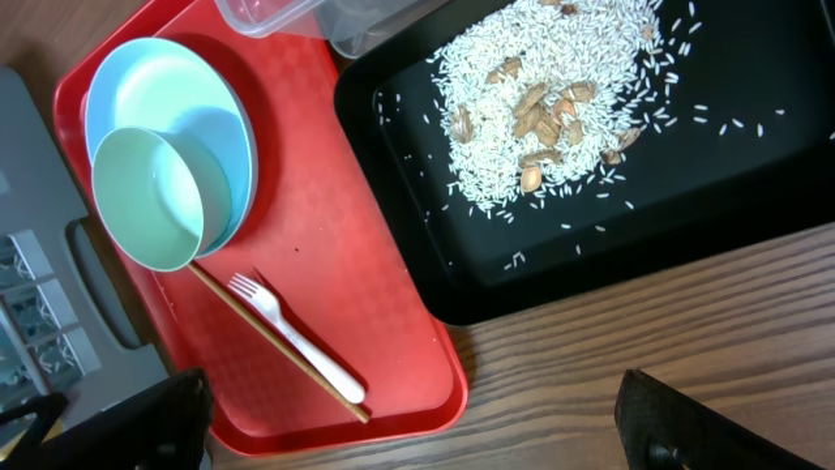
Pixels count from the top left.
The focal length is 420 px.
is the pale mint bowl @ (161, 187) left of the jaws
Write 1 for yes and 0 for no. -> 1
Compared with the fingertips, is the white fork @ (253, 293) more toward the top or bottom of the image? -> top
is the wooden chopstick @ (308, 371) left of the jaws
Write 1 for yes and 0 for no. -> 1
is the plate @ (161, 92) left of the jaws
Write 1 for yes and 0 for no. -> 1
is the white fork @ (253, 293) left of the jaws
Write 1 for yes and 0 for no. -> 1
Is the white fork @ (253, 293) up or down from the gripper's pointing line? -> down
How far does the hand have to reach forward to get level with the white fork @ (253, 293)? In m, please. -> 0.253 m
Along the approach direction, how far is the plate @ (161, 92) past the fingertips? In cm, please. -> 30.4 cm
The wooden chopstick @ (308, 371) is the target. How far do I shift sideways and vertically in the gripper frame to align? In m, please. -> left: 0.096 m; down: 0.200 m
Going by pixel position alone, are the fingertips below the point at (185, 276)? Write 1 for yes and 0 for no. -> 1
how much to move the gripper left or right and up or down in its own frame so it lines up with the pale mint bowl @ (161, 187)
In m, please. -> left: 0.234 m; down: 0.050 m
